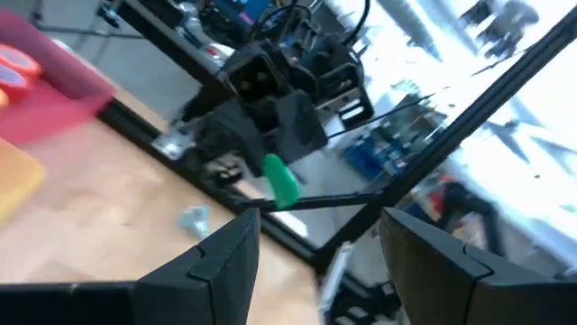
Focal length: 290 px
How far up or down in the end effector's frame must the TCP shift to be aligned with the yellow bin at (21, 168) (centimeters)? Down: 4 centimeters.
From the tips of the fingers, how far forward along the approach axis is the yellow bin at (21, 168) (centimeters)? Approx. 16 centimeters.
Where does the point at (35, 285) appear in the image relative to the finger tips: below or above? Below.
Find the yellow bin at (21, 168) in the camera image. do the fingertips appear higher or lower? Lower.
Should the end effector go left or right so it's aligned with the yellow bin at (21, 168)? Left.
